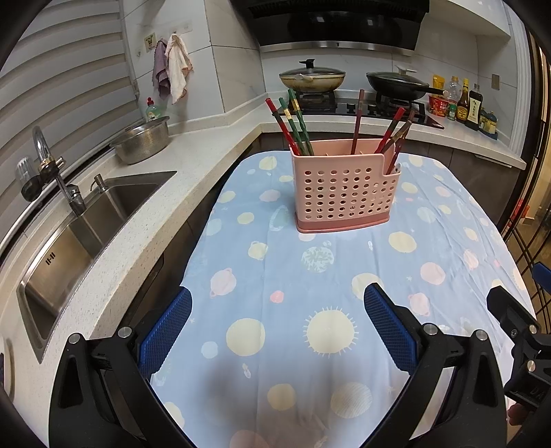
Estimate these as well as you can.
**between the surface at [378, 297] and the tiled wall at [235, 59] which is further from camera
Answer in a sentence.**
From the camera's viewpoint, the farther of the surface at [378, 297] and the tiled wall at [235, 59] is the tiled wall at [235, 59].

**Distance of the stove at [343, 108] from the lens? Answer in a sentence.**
The camera is separated from the stove at [343, 108] by 83.3 centimetres.

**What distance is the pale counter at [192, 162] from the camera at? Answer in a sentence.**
The camera depth at the pale counter at [192, 162] is 54.7 centimetres.

